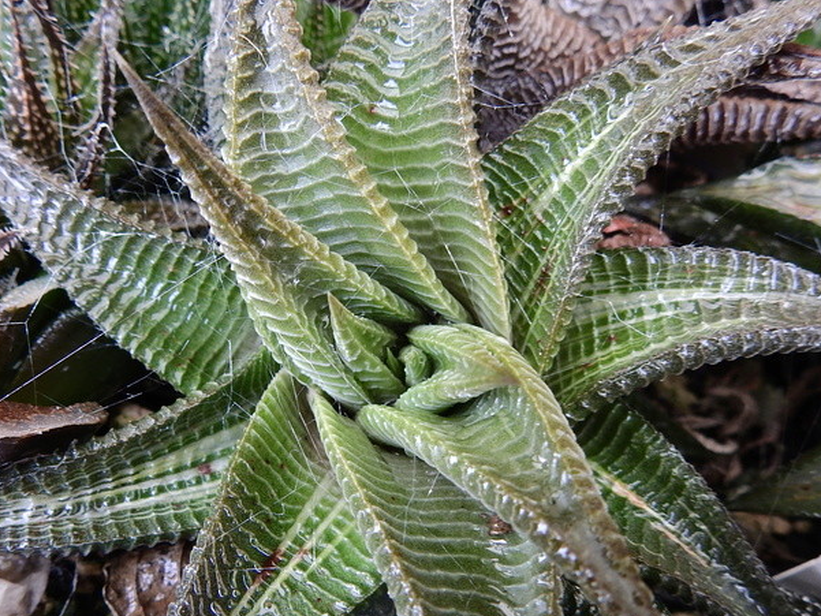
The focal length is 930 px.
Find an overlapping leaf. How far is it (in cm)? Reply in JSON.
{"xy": [275, 262], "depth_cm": 8.6}
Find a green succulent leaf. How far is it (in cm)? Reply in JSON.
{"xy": [698, 545], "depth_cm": 9.6}
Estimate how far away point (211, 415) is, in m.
0.10
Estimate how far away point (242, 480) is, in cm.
9.2
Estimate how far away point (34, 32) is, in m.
0.12
